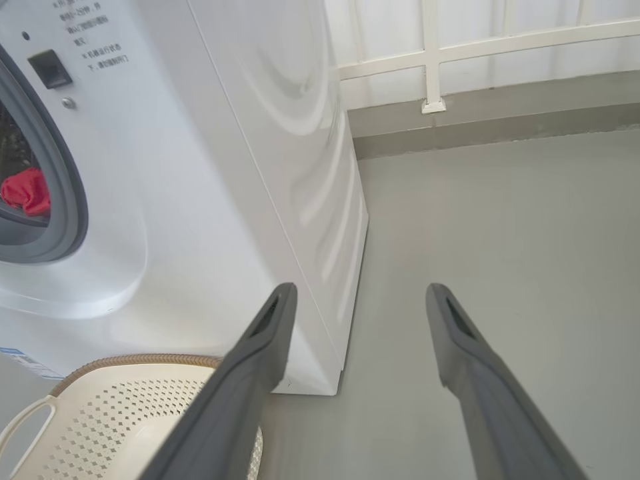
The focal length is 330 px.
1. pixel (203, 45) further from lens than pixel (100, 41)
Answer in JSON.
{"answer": true}
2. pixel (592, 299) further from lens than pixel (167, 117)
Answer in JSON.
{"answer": true}
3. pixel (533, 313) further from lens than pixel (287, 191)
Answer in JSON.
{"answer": true}
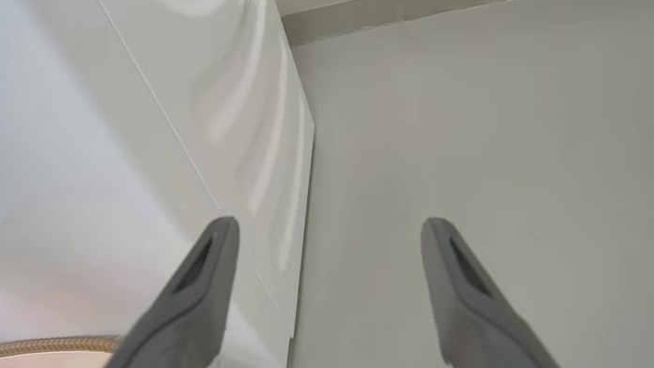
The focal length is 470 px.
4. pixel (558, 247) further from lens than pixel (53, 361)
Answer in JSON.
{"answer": true}
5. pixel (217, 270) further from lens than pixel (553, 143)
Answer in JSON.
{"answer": false}
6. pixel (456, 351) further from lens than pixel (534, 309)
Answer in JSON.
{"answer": false}
